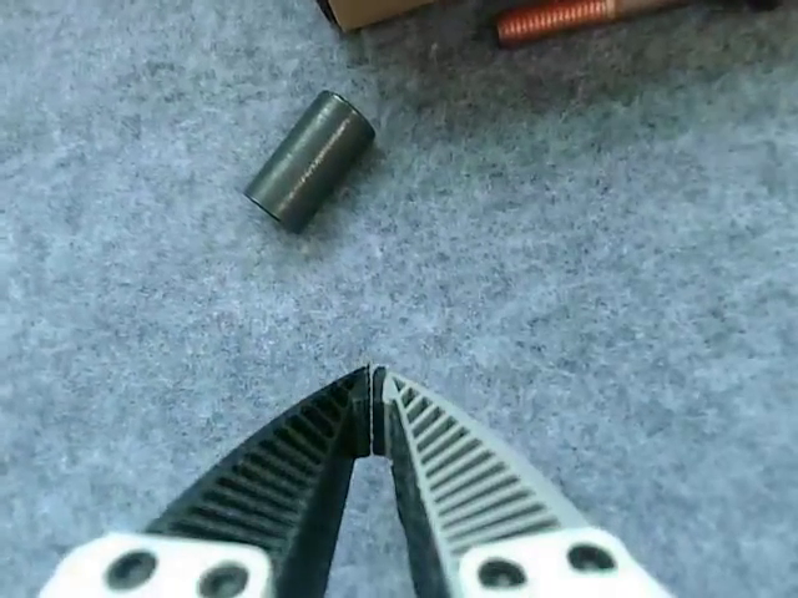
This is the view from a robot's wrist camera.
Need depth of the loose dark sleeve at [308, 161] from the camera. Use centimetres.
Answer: 13.9 centimetres
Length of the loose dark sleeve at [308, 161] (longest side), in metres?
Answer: 0.033 metres
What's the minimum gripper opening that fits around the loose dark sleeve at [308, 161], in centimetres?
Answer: 1.7 centimetres
